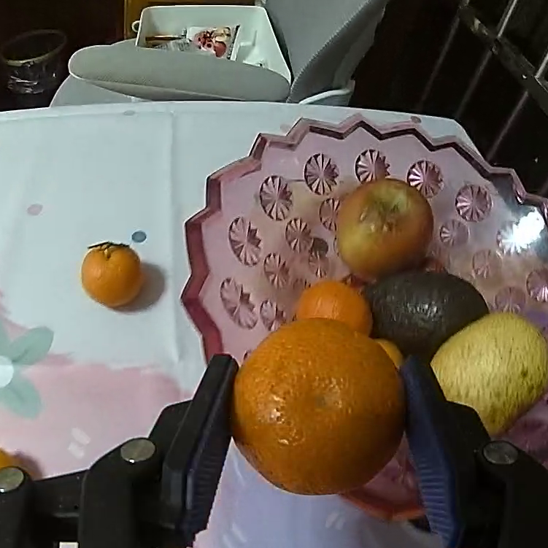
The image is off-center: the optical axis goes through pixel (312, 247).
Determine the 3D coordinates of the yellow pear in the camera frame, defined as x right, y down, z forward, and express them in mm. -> [90, 55, 204]
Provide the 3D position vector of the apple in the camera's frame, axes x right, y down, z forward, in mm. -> [45, -22, 275]
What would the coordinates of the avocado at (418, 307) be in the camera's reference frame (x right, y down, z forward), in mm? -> [62, 31, 256]
